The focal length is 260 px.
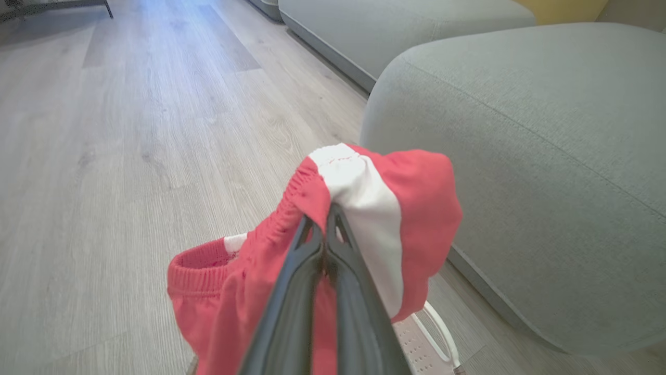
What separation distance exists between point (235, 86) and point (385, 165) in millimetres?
1070

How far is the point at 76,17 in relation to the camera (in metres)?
1.53

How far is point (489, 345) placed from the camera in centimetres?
44.6

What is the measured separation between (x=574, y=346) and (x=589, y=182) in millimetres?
243

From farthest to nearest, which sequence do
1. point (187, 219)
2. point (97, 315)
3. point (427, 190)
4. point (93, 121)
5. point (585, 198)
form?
point (93, 121) > point (187, 219) > point (97, 315) > point (585, 198) > point (427, 190)

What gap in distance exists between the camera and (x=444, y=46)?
474mm

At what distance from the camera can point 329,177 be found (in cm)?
10.5

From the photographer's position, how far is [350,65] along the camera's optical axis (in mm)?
992

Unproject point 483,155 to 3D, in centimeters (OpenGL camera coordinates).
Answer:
(21.5, 3.2, -35.3)

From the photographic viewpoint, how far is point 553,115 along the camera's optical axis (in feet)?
1.04

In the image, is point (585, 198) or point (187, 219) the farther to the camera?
point (187, 219)

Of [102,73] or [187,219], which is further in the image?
[102,73]

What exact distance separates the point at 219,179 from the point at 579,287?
2.374 ft

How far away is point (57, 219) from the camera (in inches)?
22.10

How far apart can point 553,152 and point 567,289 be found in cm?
17.4

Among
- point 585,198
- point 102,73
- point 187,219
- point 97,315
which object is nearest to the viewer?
point 585,198

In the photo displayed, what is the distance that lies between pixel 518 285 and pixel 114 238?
768mm

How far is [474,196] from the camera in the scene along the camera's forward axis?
1.244 ft

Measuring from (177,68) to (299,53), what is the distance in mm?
573

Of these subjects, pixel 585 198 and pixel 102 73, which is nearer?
pixel 585 198

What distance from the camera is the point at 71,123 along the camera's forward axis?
0.80 m

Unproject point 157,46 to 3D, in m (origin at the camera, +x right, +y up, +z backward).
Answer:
(-0.879, 0.675, -1.261)

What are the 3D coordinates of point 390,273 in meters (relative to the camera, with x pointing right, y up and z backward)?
(0.027, -0.042, -0.112)
